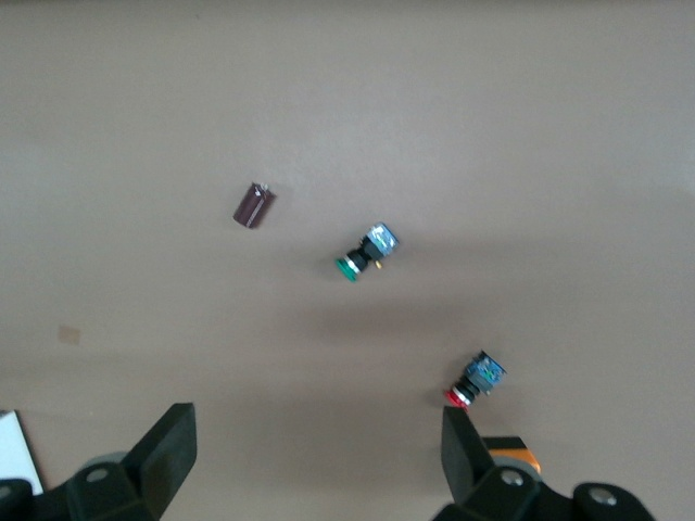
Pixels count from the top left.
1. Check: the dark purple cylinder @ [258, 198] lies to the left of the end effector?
Yes.
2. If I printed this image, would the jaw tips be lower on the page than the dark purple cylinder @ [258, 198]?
Yes.
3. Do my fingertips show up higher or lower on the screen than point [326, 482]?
The fingertips are higher in the camera image.
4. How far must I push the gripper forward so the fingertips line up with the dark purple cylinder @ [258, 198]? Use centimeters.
36.1 centimeters ahead.
